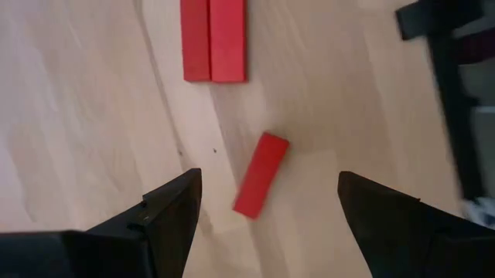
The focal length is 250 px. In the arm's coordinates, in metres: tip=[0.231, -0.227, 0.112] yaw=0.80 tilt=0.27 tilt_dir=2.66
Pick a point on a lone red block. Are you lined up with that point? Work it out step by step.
Lone red block: pixel (261, 174)
Spot straight below the gripper: (271, 151)
Gap right in the image ≈ -0.009 m
Gap up in the image ≈ -0.021 m
Image right, in the arm's axes = (cos(yaw), sin(yaw)) = (cos(0.80), sin(0.80)) = (0.697, 0.717)
Image up, in the arm's axes = (-sin(yaw), cos(yaw)) = (-0.717, 0.697)
Move = gap right · image right + gap up · image up = -0.009 · (0.697, 0.717) + (-0.021) · (-0.717, 0.697) = (0.009, -0.021) m
Target = tip + move = (0.231, -0.227) + (0.009, -0.021) = (0.240, -0.248) m
Length of the move = √(0.009² + (-0.021)²) = 0.023 m
Lined up (within 0.02 m)? 0.023 ≥ 0.02, so no
